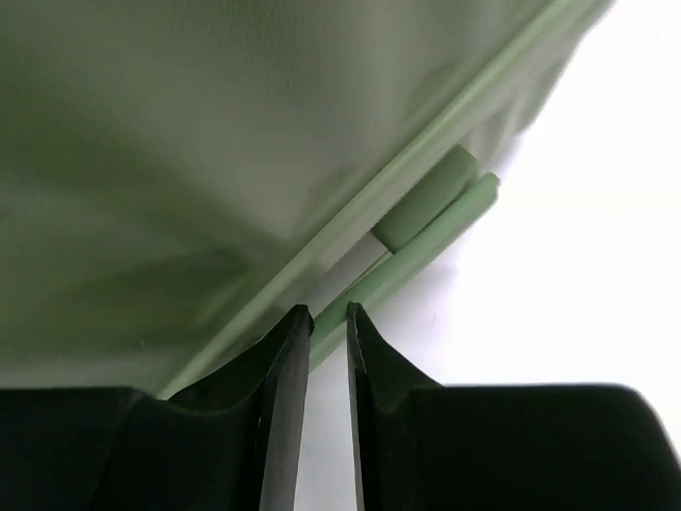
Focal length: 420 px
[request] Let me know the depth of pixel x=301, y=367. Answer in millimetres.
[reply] About 113 mm from the camera.
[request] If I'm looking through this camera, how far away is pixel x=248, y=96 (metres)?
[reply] About 0.090 m from the camera.
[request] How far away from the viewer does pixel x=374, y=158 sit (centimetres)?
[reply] About 13.4 cm.
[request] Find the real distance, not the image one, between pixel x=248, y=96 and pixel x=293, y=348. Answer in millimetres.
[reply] Just about 59 mm.
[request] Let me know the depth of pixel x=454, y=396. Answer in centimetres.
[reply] Depth: 3.3 cm.
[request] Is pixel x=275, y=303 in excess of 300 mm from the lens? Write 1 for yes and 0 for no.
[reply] 0
